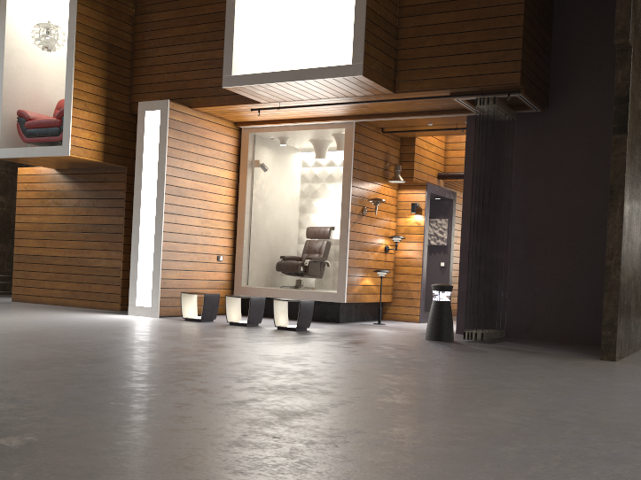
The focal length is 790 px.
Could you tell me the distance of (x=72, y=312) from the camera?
11.4 m

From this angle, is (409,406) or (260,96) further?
(260,96)

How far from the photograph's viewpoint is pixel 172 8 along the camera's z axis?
11.9 metres

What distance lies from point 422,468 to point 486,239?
22.7ft

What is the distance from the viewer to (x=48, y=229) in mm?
12913

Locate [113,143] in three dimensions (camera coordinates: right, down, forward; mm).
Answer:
(-3103, -1454, 11891)

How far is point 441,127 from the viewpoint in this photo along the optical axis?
12.1m

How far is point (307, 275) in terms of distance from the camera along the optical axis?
42.1 feet

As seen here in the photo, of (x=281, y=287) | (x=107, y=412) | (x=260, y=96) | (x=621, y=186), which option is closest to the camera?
(x=107, y=412)

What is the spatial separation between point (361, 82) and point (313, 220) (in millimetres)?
4617

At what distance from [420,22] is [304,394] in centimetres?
639

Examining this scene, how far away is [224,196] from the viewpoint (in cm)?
1237

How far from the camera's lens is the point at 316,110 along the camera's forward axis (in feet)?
37.0

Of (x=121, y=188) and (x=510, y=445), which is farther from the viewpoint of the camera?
(x=121, y=188)

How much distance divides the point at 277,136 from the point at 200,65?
6.11ft

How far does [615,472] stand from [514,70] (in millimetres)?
6834

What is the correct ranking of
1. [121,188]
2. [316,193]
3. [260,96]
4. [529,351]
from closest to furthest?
1. [529,351]
2. [260,96]
3. [121,188]
4. [316,193]

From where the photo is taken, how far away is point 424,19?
32.4 ft

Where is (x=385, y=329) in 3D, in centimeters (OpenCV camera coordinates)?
(92, 127, 1109)

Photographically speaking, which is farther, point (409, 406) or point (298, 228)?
point (298, 228)

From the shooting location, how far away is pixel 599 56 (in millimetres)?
10182

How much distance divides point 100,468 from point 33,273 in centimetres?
1092

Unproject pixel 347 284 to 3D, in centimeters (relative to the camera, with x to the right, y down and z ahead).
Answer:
(41, 67, 1166)
